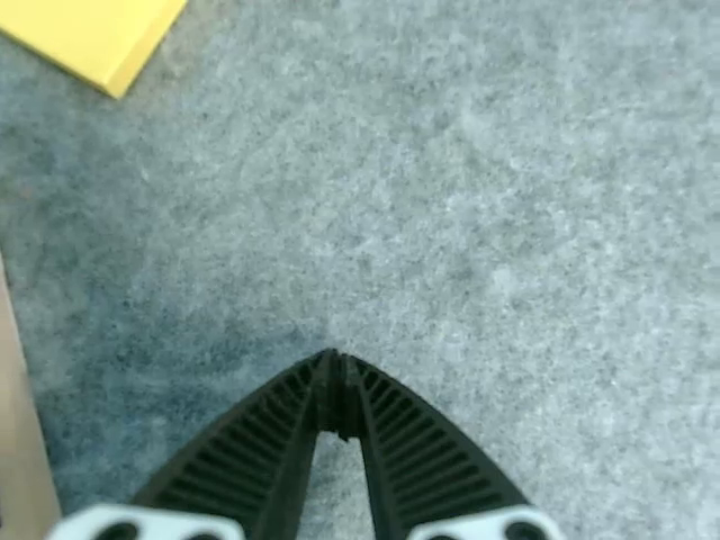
Operator: depth from camera for the grey table covering at pixel [506, 225]
Answer in centimetres. Return JSON.
Robot: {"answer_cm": 13.9}
Operator: depth from camera for the spot at pixel [518, 308]
Answer in centimetres. Return JSON.
Robot: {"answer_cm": 13.7}
Operator: depth from camera for the spot at pixel [189, 331]
Answer in centimetres. Return JSON.
Robot: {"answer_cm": 13.9}
Operator: depth from camera for the spot at pixel [446, 280]
Answer in centimetres. Return JSON.
Robot: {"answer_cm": 13.8}
Operator: depth from camera for the spot at pixel [371, 83]
Answer in centimetres. Return JSON.
Robot: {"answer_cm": 14.6}
Operator: depth from camera for the spot at pixel [209, 192]
Answer in centimetres. Return JSON.
Robot: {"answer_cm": 14.3}
Operator: Report the depth value at the spot at pixel [225, 453]. Answer in centimetres. Return JSON.
Robot: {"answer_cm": 9.0}
Operator: How far apart, point to point, are the grey table covering at pixel [506, 225] and the spot at pixel [209, 192] (centimetres)? Return JSON.
Robot: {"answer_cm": 8.3}
